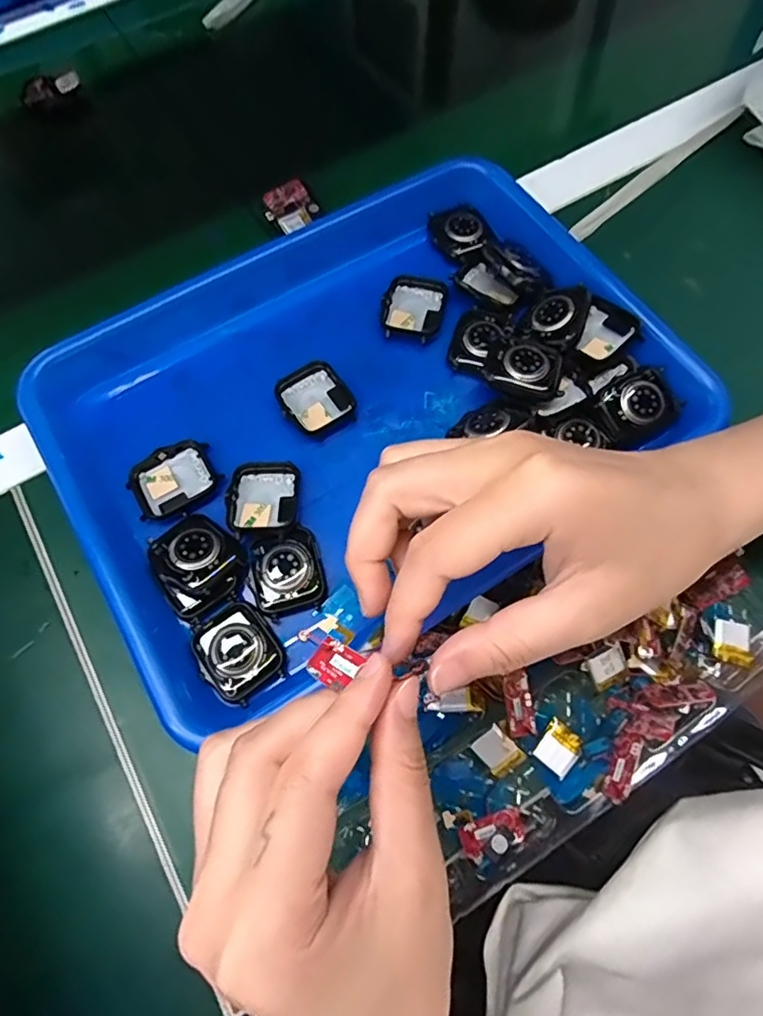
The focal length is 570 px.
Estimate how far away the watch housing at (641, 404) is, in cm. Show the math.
Opposite edges: (602, 428), (671, 391)
Actual size ~ 4.4 cm
Size in pixels = sqrt((671 - 602)**2 + (428 - 391)**2) = 78 px
Distance from the camera = focal length * actual size / size in pixels = 570 * 4.4 / 78 = 32.2 cm
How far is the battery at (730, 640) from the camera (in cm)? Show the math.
Opposite edges: (733, 620), (733, 665)
Actual size ~ 2.3 cm
Size in pixels = 665 - 620 = 45 px
Distance from the camera = focal length * actual size / size in pixels = 570 * 2.3 / 45 = 29.1 cm
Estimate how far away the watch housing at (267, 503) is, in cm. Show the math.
Opposite edges: (225, 499), (298, 499)
Actual size ~ 3.9 cm
Size in pixels = 298 - 225 = 73 px
Distance from the camera = focal length * actual size / size in pixels = 570 * 3.9 / 73 = 30.5 cm
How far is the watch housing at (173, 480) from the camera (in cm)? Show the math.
Opposite edges: (134, 497), (211, 465)
Actual size ~ 4.6 cm
Size in pixels = sqrt((211 - 134)**2 + (497 - 465)**2) = 83 px
Distance from the camera = focal length * actual size / size in pixels = 570 * 4.6 / 83 = 31.6 cm
